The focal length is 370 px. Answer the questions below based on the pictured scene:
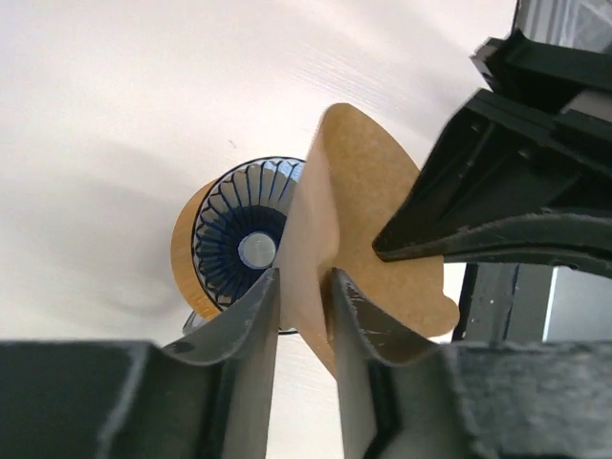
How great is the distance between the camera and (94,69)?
34.6 cm

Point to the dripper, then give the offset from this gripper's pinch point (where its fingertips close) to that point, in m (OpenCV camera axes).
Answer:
(240, 225), offset (-0.047, -0.023, 0.114)

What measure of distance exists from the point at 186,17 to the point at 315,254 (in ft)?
1.158

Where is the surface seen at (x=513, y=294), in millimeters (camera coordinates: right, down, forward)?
(263, 79, 477)

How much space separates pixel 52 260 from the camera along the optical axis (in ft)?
1.044

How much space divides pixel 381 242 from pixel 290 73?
29.6cm

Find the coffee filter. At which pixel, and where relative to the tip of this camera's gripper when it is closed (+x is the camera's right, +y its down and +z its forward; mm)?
(359, 183), offset (27, -43, 39)

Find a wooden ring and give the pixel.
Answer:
[184,259]

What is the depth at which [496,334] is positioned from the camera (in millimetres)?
463

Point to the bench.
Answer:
[116, 115]

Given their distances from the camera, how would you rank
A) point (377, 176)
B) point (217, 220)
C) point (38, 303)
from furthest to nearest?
point (38, 303)
point (217, 220)
point (377, 176)

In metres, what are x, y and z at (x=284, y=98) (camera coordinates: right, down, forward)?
(-0.027, -0.146, 0.405)

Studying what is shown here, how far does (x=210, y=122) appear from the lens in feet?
1.235

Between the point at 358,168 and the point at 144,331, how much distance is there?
25.8cm

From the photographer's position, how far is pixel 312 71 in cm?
42.0

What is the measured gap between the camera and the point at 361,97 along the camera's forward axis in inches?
17.24

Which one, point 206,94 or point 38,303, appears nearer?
point 38,303

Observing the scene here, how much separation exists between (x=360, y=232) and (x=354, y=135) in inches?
1.92

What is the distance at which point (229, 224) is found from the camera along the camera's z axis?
0.259 m

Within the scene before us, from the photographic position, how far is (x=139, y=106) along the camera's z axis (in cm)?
35.6

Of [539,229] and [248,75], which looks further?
[248,75]
